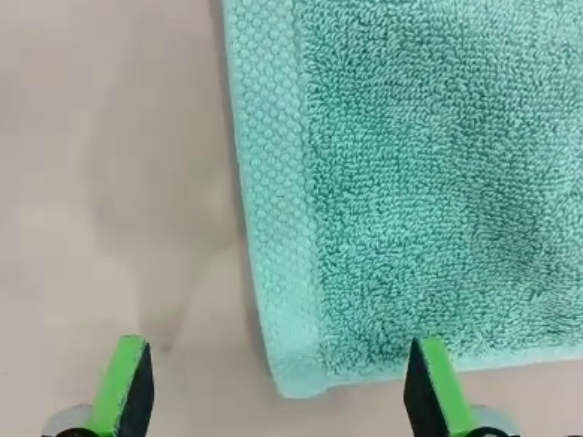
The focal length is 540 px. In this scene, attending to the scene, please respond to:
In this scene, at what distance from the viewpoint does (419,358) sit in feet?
0.42

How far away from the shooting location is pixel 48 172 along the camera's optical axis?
13.2cm

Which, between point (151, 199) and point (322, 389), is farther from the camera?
point (322, 389)

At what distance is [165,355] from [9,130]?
0.261ft

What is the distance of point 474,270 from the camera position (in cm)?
15.0

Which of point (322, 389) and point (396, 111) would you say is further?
point (322, 389)

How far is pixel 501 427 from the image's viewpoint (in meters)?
0.10

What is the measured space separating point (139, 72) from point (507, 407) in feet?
0.53

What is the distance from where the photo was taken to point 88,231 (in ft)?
0.46

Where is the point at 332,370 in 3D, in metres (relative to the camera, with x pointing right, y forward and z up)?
(0.013, 0.161, -0.046)

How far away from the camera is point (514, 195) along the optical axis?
141 millimetres

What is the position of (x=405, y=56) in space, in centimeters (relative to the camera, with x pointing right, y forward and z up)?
(2.8, 12.5, 3.9)

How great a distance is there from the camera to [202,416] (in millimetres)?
168

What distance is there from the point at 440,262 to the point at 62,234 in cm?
10.5

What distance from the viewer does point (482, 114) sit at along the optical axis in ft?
0.43

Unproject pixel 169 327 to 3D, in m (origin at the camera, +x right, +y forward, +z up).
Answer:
(-0.035, 0.153, -0.032)

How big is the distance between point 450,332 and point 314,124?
0.08 metres

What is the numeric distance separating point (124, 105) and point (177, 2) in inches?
1.12

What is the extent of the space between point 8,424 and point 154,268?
0.304 feet

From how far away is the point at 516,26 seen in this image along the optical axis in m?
0.12

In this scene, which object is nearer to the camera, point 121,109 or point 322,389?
point 121,109
